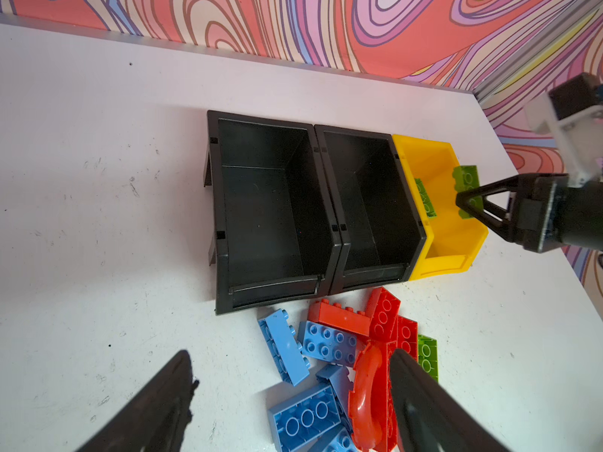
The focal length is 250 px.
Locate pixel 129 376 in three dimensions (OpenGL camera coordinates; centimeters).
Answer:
(-14.9, -12.2, -21.4)

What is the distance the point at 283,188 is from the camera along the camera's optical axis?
34.0 cm

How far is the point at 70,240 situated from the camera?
0.750 feet

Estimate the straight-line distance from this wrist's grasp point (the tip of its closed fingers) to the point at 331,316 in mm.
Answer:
195

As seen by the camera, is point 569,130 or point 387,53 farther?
point 387,53

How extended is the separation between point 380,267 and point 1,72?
465 millimetres

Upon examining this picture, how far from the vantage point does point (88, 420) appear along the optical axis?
19.5cm

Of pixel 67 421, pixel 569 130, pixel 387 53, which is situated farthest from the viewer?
pixel 387 53

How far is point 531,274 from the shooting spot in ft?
1.631

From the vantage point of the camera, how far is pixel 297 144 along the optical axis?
0.309m

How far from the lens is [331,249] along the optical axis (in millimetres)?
258

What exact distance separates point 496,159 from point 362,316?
21.34 inches

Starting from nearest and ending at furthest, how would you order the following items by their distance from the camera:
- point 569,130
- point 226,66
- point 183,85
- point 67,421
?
point 67,421
point 569,130
point 183,85
point 226,66

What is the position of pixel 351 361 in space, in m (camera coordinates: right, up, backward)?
(0.053, -0.138, -0.280)

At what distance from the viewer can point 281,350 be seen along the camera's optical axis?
0.251m

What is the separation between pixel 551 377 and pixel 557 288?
17.8 centimetres

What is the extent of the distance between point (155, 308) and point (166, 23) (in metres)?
0.377

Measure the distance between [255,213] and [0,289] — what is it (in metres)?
0.232

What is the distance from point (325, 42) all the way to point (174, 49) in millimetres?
262

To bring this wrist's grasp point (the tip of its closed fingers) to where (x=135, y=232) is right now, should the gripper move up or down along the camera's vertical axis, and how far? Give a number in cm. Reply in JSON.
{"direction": "up", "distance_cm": 4.3}

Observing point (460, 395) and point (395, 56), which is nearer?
point (460, 395)

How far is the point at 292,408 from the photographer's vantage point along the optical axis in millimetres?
250

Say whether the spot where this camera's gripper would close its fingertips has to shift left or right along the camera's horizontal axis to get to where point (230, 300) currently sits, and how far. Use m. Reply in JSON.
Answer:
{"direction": "left", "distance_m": 0.062}

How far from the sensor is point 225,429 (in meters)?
0.231

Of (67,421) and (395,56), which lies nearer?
(67,421)

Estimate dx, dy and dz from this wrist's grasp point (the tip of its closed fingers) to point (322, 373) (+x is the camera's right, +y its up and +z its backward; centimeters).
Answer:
(2.7, -9.9, -17.9)

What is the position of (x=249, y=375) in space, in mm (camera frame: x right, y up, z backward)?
(-53, -140, -253)
